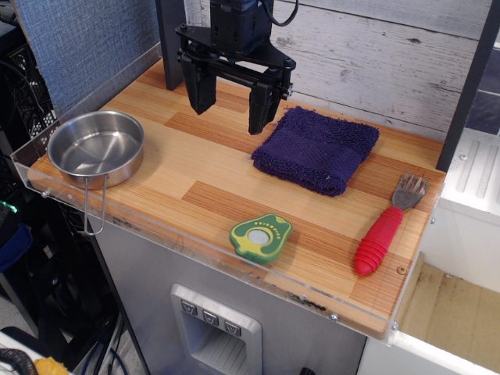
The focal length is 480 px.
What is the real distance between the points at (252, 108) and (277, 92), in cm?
2.3
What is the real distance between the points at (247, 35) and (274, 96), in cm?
4.9
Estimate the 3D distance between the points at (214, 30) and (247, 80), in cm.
4.4
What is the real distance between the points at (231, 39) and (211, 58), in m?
0.040
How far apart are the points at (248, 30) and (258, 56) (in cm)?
2.0
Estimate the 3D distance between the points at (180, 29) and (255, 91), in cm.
8.2
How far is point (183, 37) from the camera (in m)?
0.375
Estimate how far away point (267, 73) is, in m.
0.351
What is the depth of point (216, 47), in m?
0.353
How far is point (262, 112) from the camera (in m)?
0.362
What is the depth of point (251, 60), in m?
0.345
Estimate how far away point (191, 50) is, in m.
0.375
